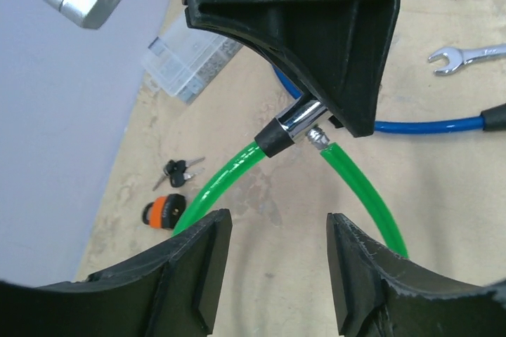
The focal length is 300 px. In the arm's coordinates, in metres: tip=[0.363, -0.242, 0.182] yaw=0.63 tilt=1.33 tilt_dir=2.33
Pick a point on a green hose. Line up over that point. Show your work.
Green hose: pixel (333, 154)
Where the gripper would land: (366, 266)
Gap right in the picture ≈ 0.019 m, ignoring height (the point only appears left of the landing spot because of the viewpoint)
Gap up in the picture ≈ 0.051 m
Picture right, in the arm's axes = (cos(yaw), sin(yaw)) = (cos(0.63), sin(0.63)) = (0.808, 0.589)
Picture up, in the arm's axes = (-sin(yaw), cos(yaw)) = (-0.589, 0.808)
Move = gap right × picture right + gap up × picture up = 0.019 × (0.808, 0.589) + 0.051 × (-0.589, 0.808) = (-0.015, 0.052) m
Goal = tip + move = (0.363, -0.242) + (-0.015, 0.052) = (0.348, -0.190) m
Distance to move = √((-0.015)² + 0.052²) = 0.054 m
Lined up before the move (within 0.02 m)? 0.054 ≥ 0.02, so no
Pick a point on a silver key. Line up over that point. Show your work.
Silver key: pixel (461, 57)
Where the gripper would land: (366, 266)
Gap right in the picture ≈ 0.123 m
Gap up in the picture ≈ 0.200 m
Picture right, in the arm's axes = (cos(yaw), sin(yaw)) = (cos(0.63), sin(0.63)) = (0.808, 0.589)
Picture up, in the arm's axes = (-sin(yaw), cos(yaw)) = (-0.589, 0.808)
Move = gap right × picture right + gap up × picture up = 0.123 × (0.808, 0.589) + 0.200 × (-0.589, 0.808) = (-0.018, 0.234) m
Goal = tip + move = (0.363, -0.242) + (-0.018, 0.234) = (0.345, -0.008) m
Distance to move = √((-0.018)² + 0.234²) = 0.235 m
Lined up before the move (within 0.02 m)? 0.235 ≥ 0.02, so no
